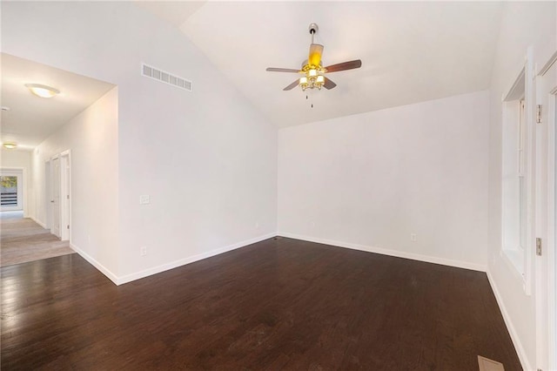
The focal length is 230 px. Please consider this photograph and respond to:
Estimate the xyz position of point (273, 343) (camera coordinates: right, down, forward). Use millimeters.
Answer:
(-44, 1436, 2053)

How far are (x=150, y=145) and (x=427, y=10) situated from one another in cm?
412

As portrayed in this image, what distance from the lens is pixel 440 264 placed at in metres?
3.96

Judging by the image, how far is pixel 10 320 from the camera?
236 cm

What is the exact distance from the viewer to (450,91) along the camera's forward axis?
12.4 ft

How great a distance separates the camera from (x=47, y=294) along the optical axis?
2.87 m

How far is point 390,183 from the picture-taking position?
4469 mm

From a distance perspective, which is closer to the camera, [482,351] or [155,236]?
[482,351]

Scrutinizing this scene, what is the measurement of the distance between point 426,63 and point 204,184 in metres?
4.16

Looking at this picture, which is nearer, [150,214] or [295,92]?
[150,214]

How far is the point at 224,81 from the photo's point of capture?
461 cm

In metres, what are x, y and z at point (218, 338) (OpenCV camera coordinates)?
(-0.57, 1.43, 2.11)

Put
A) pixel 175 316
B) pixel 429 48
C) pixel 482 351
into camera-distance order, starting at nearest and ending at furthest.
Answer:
pixel 482 351, pixel 175 316, pixel 429 48

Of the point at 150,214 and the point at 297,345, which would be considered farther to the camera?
the point at 150,214

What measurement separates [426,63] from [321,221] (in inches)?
141

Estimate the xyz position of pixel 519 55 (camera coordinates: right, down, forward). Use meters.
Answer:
(2.18, -1.18, 2.04)

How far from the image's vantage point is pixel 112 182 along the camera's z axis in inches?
128

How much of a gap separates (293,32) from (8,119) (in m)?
6.00

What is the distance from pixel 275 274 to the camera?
357cm

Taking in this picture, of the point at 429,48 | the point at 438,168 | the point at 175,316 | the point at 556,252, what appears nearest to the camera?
the point at 556,252

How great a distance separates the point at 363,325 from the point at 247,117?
443cm

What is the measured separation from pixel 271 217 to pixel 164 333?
3.97m

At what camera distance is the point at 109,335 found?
7.04 ft
